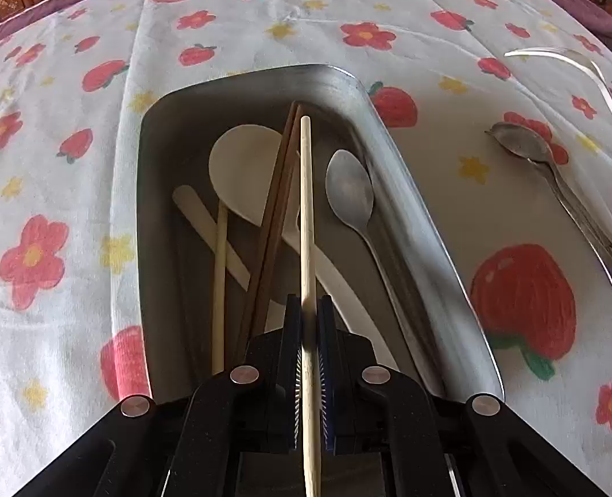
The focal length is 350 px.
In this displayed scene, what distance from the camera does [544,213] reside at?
202 mm

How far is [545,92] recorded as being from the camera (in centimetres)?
26.3

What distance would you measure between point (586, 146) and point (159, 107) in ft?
1.11

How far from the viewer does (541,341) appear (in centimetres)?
16.5

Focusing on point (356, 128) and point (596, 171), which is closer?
point (356, 128)

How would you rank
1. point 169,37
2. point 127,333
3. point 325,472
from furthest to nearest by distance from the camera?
point 169,37
point 127,333
point 325,472

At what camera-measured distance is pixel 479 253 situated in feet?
0.62

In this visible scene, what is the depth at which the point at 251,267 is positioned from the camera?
18.1 centimetres

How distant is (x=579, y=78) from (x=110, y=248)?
487mm

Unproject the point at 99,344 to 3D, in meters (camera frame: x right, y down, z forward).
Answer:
(-0.113, 0.055, 0.166)

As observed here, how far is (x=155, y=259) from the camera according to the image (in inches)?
5.80

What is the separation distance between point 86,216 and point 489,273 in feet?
0.83

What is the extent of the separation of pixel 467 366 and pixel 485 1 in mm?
484

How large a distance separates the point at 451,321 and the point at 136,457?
0.13 meters

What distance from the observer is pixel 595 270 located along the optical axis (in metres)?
0.18

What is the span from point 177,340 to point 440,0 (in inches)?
17.98

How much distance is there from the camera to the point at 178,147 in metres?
0.19

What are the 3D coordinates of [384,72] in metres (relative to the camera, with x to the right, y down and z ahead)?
(0.066, -0.145, 0.261)

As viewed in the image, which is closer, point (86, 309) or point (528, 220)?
point (86, 309)

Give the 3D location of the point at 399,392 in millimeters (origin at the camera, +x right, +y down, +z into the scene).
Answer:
(21, 33, 75)

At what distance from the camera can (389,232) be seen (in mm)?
191

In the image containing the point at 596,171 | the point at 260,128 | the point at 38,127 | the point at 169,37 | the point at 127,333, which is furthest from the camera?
the point at 169,37
